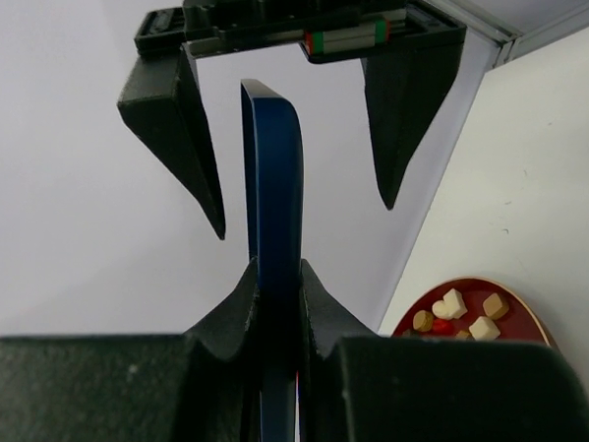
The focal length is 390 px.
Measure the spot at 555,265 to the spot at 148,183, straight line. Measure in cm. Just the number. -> 56.9
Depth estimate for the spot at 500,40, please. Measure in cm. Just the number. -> 73.2
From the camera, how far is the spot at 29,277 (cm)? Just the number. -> 59.4
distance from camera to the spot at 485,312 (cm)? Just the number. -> 47.1
